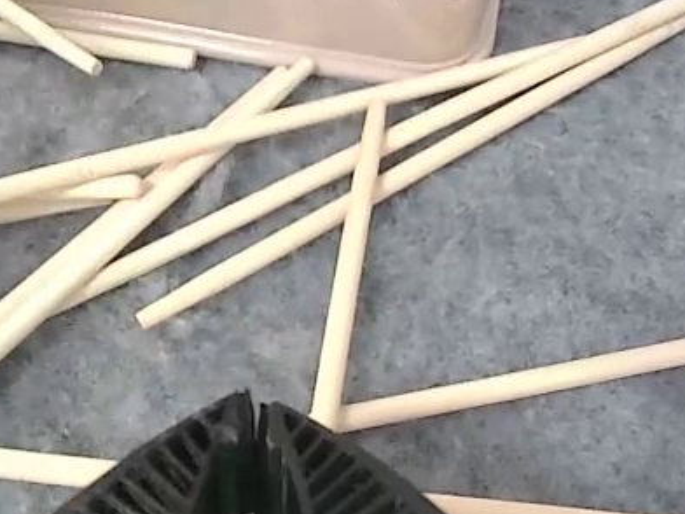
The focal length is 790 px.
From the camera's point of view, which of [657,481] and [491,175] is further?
[491,175]

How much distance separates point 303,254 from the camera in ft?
0.63

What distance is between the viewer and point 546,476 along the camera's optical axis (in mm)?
168

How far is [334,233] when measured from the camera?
194 mm

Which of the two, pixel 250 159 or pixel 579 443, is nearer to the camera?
pixel 579 443

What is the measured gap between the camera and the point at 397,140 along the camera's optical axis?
0.669ft

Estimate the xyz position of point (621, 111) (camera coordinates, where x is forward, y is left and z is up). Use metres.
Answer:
(0.214, -0.074, 0.039)

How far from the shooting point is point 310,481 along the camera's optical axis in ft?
0.36

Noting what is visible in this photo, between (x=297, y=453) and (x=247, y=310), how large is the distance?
7.0cm

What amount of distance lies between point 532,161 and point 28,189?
4.96 inches

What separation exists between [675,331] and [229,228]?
0.351 feet

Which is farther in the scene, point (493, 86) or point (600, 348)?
point (493, 86)

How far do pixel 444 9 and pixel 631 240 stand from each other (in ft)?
0.24

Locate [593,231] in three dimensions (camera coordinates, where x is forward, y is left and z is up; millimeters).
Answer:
(196, -61, 6)

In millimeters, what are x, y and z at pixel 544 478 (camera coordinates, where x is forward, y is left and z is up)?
(167, -42, -47)

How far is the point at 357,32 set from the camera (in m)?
0.21

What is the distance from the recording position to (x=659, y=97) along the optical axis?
217 mm

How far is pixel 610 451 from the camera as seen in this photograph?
17.0 centimetres

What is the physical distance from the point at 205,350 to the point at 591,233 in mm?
98

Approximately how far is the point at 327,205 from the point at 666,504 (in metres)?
0.10

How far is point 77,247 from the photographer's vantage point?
0.618 feet
